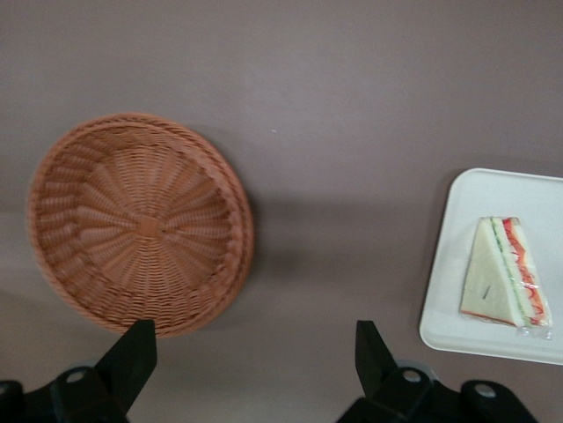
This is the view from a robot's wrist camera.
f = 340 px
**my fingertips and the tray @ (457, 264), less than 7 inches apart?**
No

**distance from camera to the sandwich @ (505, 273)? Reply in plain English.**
That's 16.1 inches.

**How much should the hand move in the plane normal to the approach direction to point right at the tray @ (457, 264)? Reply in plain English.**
You'd move 10.2 inches right and 2.7 inches down.

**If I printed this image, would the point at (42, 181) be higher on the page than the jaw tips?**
Yes.

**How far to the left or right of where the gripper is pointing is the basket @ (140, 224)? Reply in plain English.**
Around 7.3 inches left.

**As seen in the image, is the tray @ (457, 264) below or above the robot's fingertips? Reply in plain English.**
In the image, the tray @ (457, 264) is above the robot's fingertips.

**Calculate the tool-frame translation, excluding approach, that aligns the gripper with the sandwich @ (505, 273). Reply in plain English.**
You'd move 11.1 inches right and 2.3 inches down.

